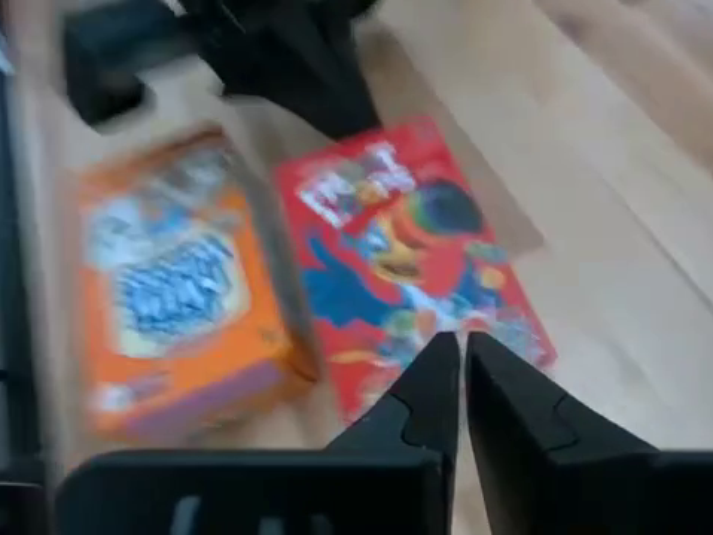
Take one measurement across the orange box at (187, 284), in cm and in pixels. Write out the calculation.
Actual span ≈ 7.1 cm
Opposite edges: (84, 321), (264, 258)
Span in pixels = √((264 − 84)² + (321 − 258)²) = 191 px
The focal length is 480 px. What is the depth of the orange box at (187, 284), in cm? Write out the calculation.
Distance from the camera = focal length × actual span ÷ span in pixels = 480 × 7.1 ÷ 191 = 17.8 cm
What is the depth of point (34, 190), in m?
0.27
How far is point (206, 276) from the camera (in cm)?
18.5
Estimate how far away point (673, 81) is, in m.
0.27
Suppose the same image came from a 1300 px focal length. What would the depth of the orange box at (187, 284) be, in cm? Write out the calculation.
Distance from the camera = focal length × actual span ÷ span in pixels = 1300 × 7.1 ÷ 191 = 48.3 cm
